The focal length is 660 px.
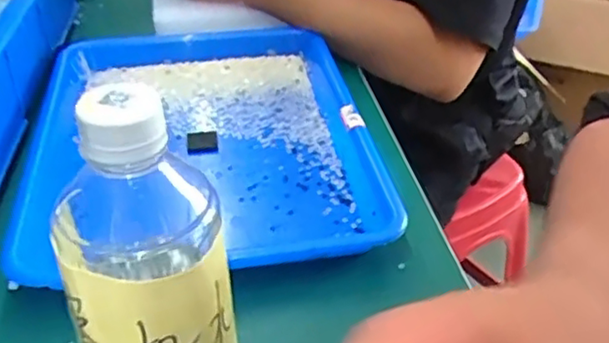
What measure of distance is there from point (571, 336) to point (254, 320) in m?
0.24

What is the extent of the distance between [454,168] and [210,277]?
2.005ft

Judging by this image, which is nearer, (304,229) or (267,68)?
(304,229)

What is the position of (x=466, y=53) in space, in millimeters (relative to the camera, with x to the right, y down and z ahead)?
(154, -112, 626)

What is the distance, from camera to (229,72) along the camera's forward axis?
636 mm

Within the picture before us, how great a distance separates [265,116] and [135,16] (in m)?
0.33

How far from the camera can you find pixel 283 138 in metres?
0.55

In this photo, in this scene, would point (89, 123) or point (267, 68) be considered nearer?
point (89, 123)

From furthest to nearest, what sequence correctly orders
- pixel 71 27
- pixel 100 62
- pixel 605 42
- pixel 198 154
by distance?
pixel 605 42 → pixel 71 27 → pixel 100 62 → pixel 198 154

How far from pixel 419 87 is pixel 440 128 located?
0.14 meters

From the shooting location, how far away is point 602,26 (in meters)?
1.64

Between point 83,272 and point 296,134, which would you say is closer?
point 83,272

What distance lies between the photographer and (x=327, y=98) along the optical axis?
603 mm

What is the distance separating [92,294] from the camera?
0.813ft

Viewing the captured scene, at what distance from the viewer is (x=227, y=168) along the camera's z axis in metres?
0.51

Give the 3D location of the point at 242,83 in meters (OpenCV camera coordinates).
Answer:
(-0.059, -0.083, 0.623)

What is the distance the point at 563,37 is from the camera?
158.7cm

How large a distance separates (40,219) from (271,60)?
0.998 feet

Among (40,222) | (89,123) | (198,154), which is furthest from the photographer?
(198,154)

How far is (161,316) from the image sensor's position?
255 millimetres

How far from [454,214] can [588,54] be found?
0.97 m

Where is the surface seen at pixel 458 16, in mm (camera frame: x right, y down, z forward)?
(144, -145, 615)

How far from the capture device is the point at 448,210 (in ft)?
2.93
